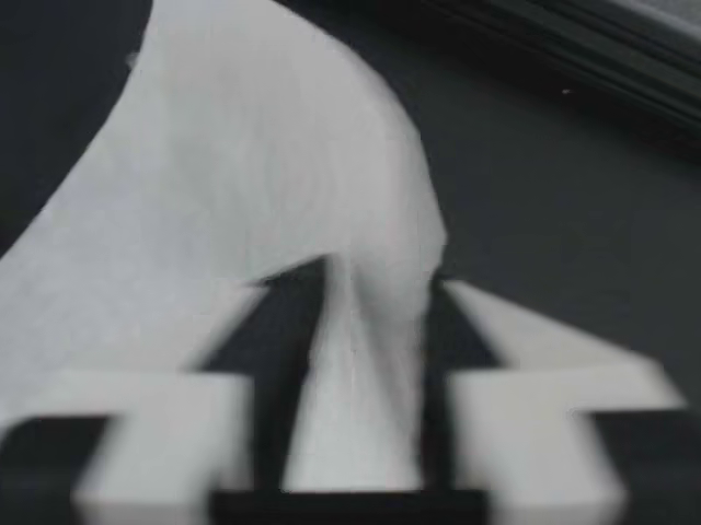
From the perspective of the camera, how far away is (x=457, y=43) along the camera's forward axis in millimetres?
254

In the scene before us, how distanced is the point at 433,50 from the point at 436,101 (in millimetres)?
20

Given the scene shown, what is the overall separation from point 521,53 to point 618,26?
0.036 m

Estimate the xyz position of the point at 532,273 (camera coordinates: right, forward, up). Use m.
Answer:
(0.063, 0.236, 0.000)

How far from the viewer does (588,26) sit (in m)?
0.253

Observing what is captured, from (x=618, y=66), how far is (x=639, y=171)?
0.040 meters

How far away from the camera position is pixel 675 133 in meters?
0.263

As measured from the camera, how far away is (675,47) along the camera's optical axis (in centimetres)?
25.3

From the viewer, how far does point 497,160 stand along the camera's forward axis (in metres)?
0.246

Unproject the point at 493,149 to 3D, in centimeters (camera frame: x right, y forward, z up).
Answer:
(5.2, 24.6, 4.4)

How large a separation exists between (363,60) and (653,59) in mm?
108

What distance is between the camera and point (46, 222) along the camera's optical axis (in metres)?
0.203

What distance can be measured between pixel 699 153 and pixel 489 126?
0.085 meters

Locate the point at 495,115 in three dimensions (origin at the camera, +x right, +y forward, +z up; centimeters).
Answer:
(5.3, 25.0, 5.7)

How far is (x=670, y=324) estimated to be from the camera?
9.55 inches

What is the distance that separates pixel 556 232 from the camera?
0.797 ft

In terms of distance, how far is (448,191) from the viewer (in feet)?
0.781
